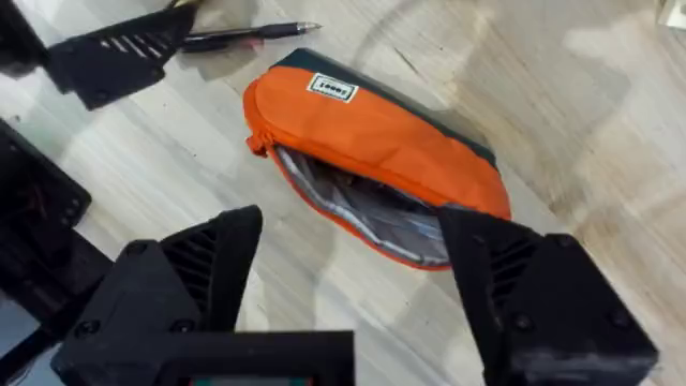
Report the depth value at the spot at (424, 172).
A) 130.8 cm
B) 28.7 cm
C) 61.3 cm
B) 28.7 cm
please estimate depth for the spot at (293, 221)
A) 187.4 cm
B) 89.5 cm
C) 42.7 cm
C) 42.7 cm
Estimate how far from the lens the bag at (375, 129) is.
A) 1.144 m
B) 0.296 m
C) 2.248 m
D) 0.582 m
B) 0.296 m
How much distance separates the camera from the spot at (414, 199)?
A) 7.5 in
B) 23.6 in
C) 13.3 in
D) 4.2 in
C) 13.3 in
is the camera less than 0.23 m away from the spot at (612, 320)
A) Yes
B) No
A) Yes
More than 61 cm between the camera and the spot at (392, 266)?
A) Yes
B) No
B) No
